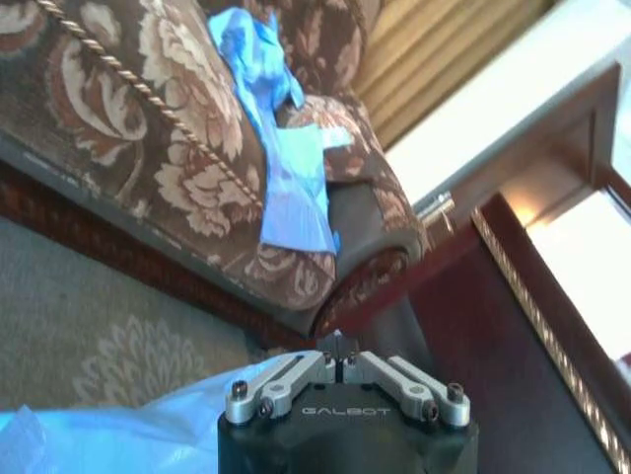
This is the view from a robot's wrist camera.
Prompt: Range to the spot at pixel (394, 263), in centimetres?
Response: 118.9 cm

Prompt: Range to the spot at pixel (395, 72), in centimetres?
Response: 267.7 cm

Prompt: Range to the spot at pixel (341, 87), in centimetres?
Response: 142.5 cm

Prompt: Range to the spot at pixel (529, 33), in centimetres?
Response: 214.2 cm

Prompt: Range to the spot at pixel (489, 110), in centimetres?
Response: 212.1 cm

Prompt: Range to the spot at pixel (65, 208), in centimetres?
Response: 62.4 cm

